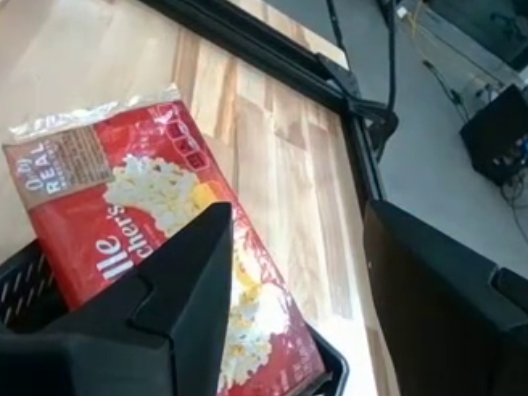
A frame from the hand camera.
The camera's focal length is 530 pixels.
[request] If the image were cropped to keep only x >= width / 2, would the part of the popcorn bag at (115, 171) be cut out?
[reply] yes
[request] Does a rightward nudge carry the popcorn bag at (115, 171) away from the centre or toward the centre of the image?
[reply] toward the centre
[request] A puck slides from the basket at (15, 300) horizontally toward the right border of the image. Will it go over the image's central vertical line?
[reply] yes
